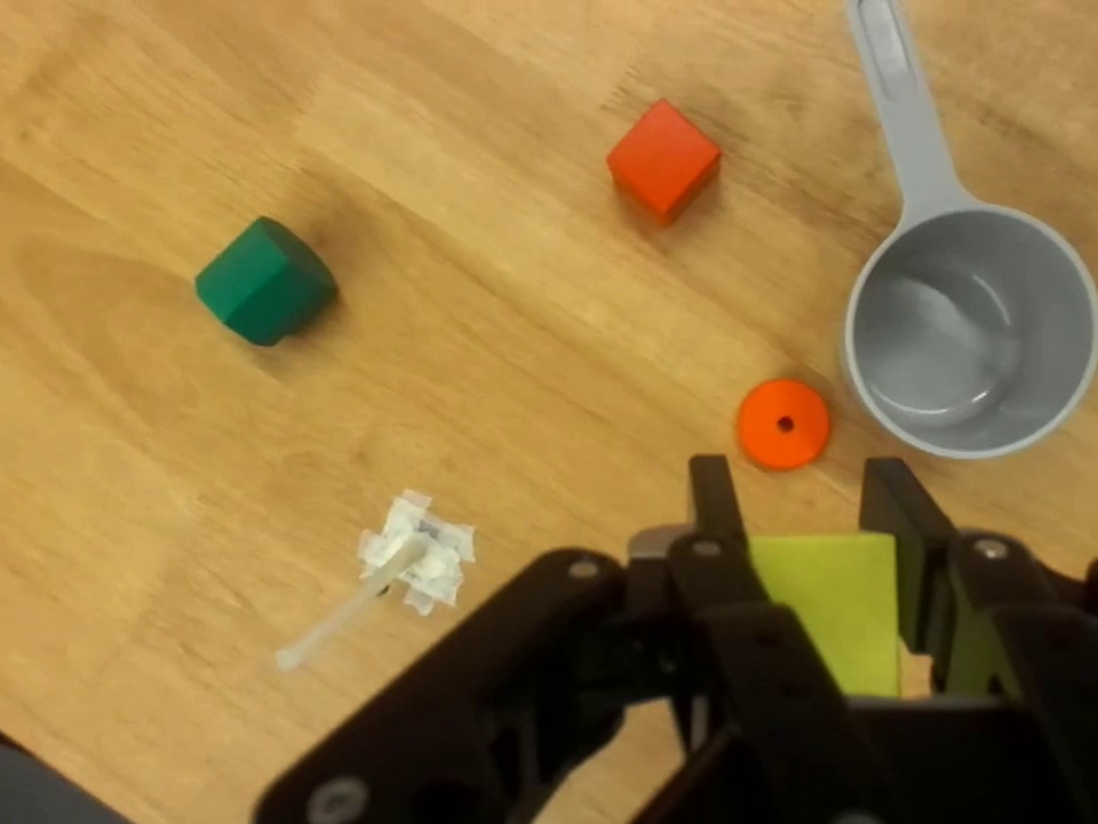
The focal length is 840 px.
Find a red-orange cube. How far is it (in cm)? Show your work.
Location: (663, 160)
Opposite edges: (626, 132), (698, 196)
Span in the image = √((698 - 626)² + (196 - 132)²) = 96 px
True span ≈ 3.7 cm
Distance from the camera = focal length · true span / span in the image = 840 · 3.7 / 96 = 32.4 cm
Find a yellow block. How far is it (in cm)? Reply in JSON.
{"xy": [830, 607], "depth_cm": 14.4}
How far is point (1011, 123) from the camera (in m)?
0.34
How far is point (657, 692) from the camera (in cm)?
12.3
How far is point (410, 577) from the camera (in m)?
0.36
